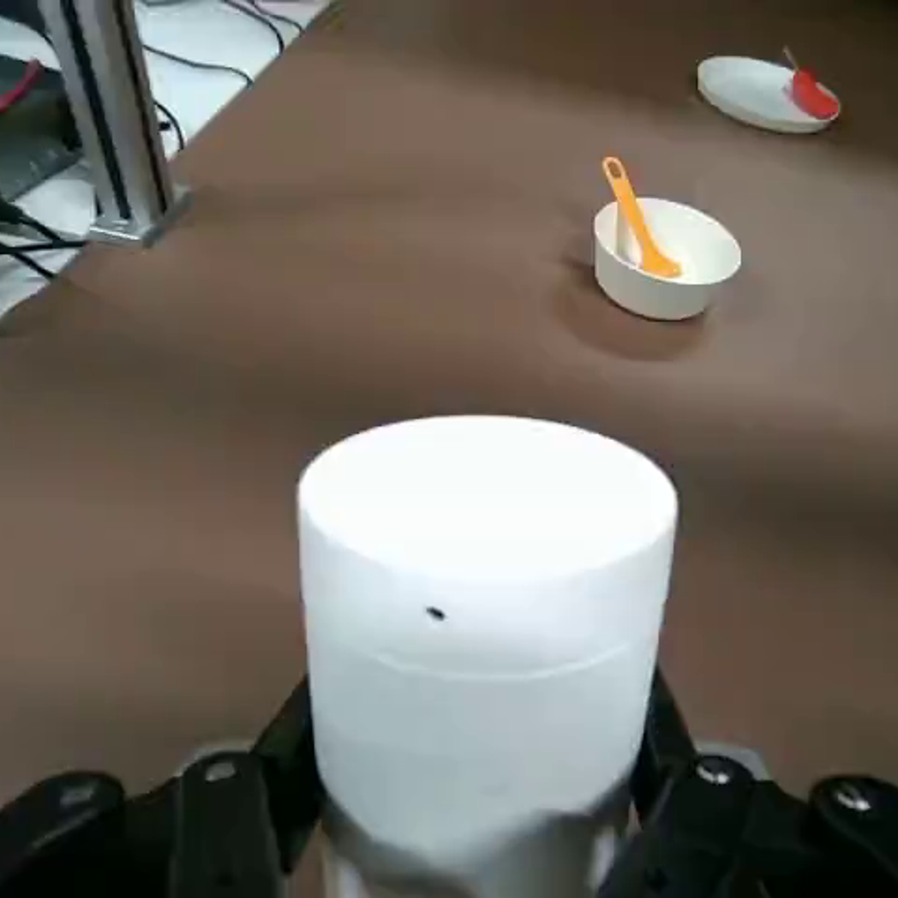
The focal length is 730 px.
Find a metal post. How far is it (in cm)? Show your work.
Position in the image: (113, 113)
Endpoints: (75, 124), (155, 106)
Size in pixels = √((155 − 75)² + (124 − 106)²) = 82 px
Real size ≈ 5.3 cm
Depth = focal length × real size / size in pixels = 730 × 5.3 / 82 = 47.2 cm
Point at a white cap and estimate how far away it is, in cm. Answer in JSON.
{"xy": [487, 541], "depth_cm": 8.9}
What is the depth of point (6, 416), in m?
0.419
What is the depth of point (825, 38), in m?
1.137
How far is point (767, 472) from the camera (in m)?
0.485
